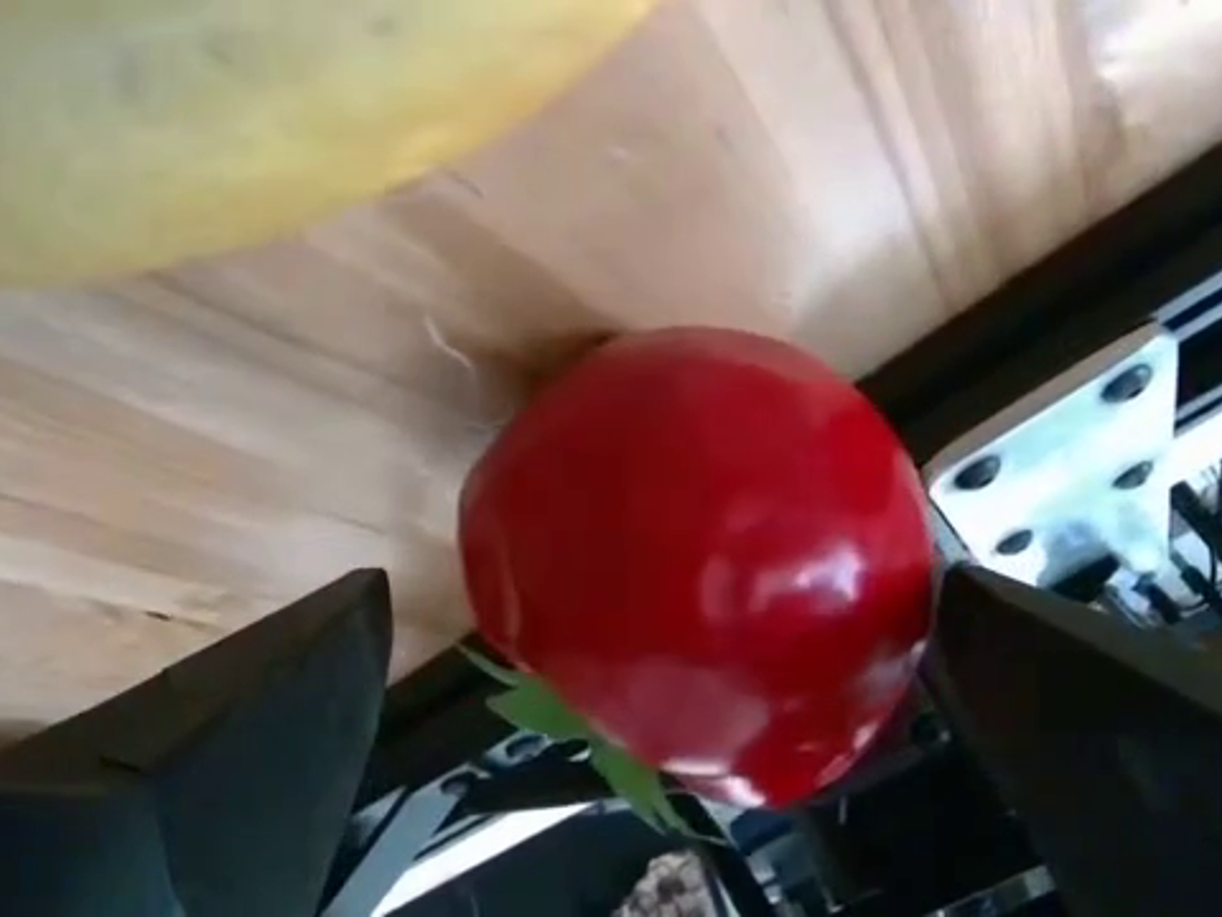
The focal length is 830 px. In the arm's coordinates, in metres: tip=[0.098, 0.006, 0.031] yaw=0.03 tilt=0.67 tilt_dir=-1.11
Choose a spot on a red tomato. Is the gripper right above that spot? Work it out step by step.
Red tomato: at (693, 513)
Where the gripper would land: (683, 603)
Gap right in the image ≈ 0.001 m
Gap up in the image ≈ 0.018 m
Image right, in the arm's axes = (cos(yaw), sin(yaw)) = (cos(0.03), sin(0.03)) = (1.000, 0.030)
Image up, in the arm's axes = (-sin(yaw), cos(yaw)) = (-0.030, 1.000)
Move = gap right · image right + gap up · image up = 0.001 · (1.000, 0.030) + 0.018 · (-0.030, 1.000) = (0.000, 0.018) m
New position = tip + move = (0.098, 0.006) + (0.000, 0.018) = (0.098, 0.024) m
Distance to move = √(0.000² + 0.018²) = 0.018 m
Lined up (within 0.02 m)? 0.018 < 0.02, so yes
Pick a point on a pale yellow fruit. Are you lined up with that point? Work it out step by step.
Pale yellow fruit: at (31, 141)
Where the gripper would land: (683, 603)
Gap right in the image ≈ -0.055 m
Gap up in the image ≈ 0.053 m
Image right, in the arm's axes = (cos(yaw), sin(yaw)) = (cos(0.03), sin(0.03)) = (1.000, 0.030)
Image up, in the arm's axes = (-sin(yaw), cos(yaw)) = (-0.030, 1.000)
Move = gap right · image right + gap up · image up = -0.055 · (1.000, 0.030) + 0.053 · (-0.030, 1.000) = (-0.057, 0.051) m
New position = tip + move = (0.098, 0.006) + (-0.057, 0.051) = (0.041, 0.057) m
Distance to move = √((-0.057)² + 0.051²) = 0.076 m
Lined up (within 0.02 m)? 0.076 ≥ 0.02, so no
